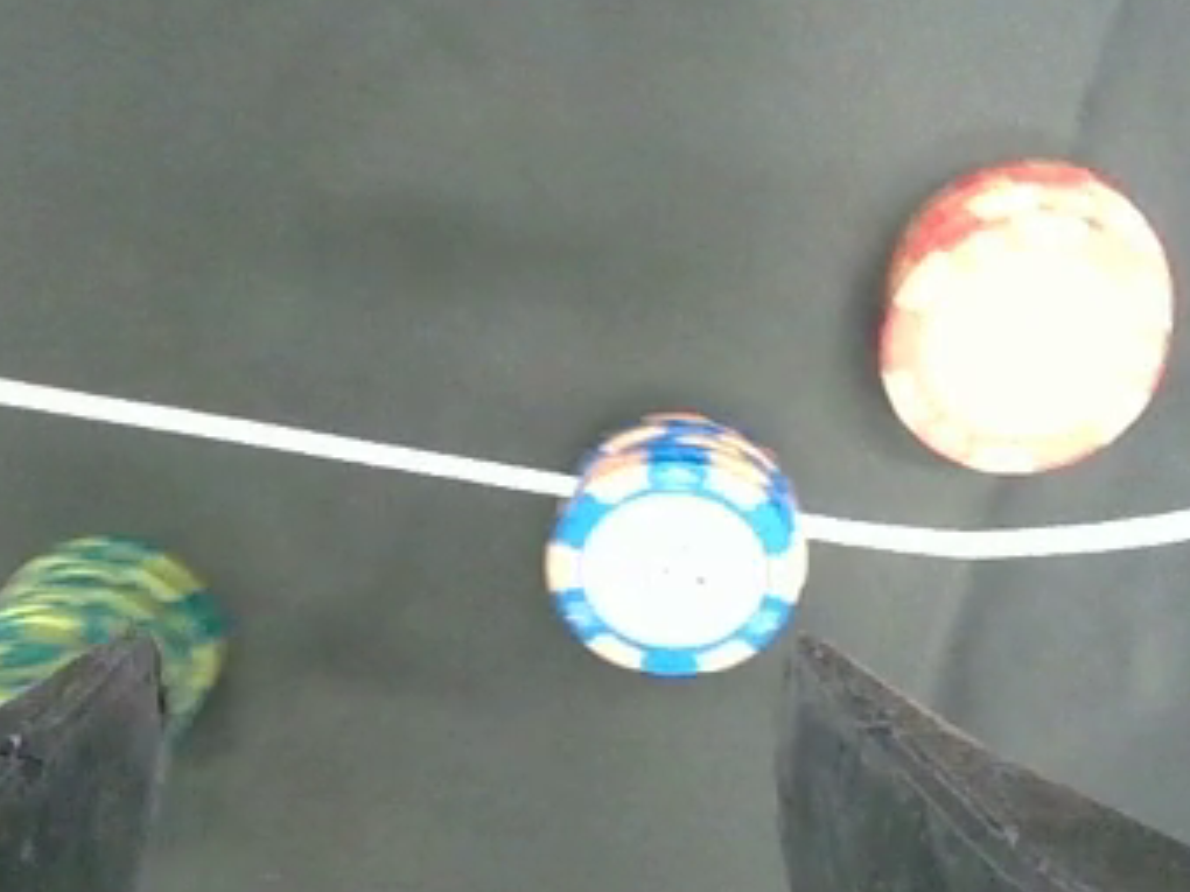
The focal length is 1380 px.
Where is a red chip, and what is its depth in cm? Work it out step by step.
Pixel: (1027, 320)
Opposite edges: (1027, 162), (1027, 470)
Size in pixels = 470 − 162 = 308 px
Real size ≈ 4.6 cm
Depth = focal length × real size ÷ size in pixels = 1380 × 4.6 ÷ 308 = 20.6 cm
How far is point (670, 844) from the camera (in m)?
0.274
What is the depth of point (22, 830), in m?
0.106
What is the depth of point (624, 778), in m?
0.269
